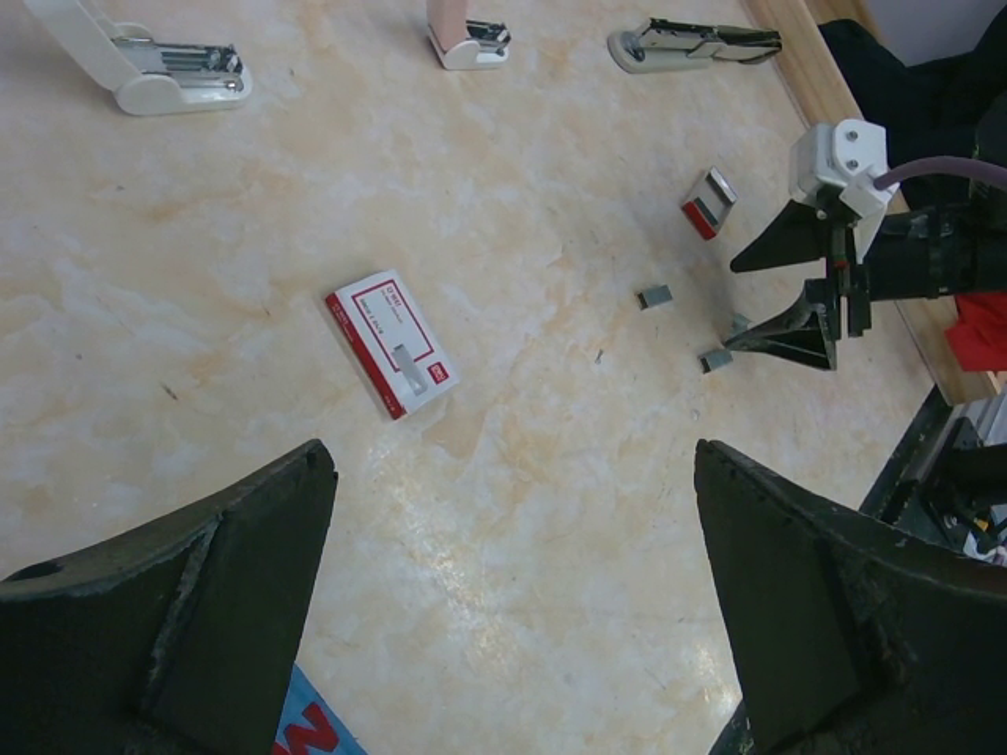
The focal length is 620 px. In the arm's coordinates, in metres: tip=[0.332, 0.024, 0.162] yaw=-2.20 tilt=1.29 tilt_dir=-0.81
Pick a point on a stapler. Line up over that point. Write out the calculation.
Stapler: at (151, 77)
Where the gripper would land: (339, 529)
Error right in the image ≈ -0.109 m
Error up in the image ≈ 0.175 m
Image right, in the arm's axes = (cos(yaw), sin(yaw)) = (cos(-2.20), sin(-2.20)) = (-0.589, -0.808)
Image up, in the arm's axes = (-sin(yaw), cos(yaw)) = (0.808, -0.589)
Move = error right * image right + error up * image up = -0.109 * (-0.589, -0.808) + 0.175 * (0.808, -0.589) = (0.206, -0.015) m
New position = tip + move = (0.332, 0.024) + (0.206, -0.015) = (0.538, 0.009) m
Distance to move = sqrt(0.206^2 + (-0.015)^2) = 0.207 m
Lined up already (within 0.02 m)? 0.207 >= 0.02, so no
